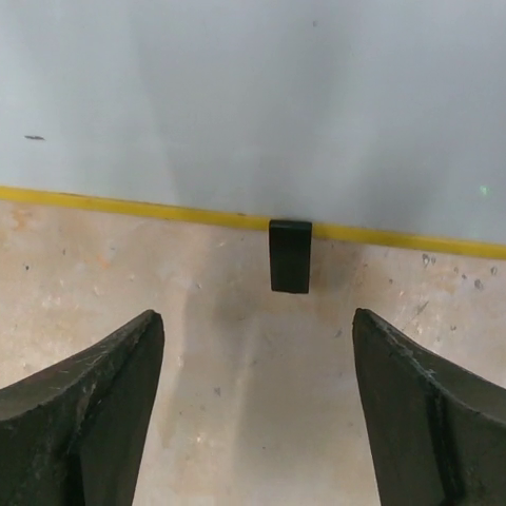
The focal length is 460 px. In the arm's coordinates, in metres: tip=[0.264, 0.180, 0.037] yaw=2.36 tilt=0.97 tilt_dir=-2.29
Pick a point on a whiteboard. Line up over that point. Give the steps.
Whiteboard: pixel (489, 121)
Spot straight below the gripper: (266, 316)
Offset right in the image ≈ 0.056 m
Offset up in the image ≈ 0.044 m
Image right, in the arm's axes = (cos(yaw), sin(yaw)) = (cos(2.36), sin(2.36)) = (-0.710, 0.704)
Image up, in the arm's axes = (-sin(yaw), cos(yaw)) = (-0.704, -0.710)
Move = offset right × image right + offset up × image up = 0.056 × (-0.710, 0.704) + 0.044 × (-0.704, -0.710) = (-0.071, 0.008) m
Goal = tip + move = (0.264, 0.180) + (-0.071, 0.008) = (0.193, 0.188) m
Distance to move = √((-0.071)² + 0.008²) = 0.071 m
Lined up to begin with (within 0.02 m)? 0.071 ≥ 0.02, so no
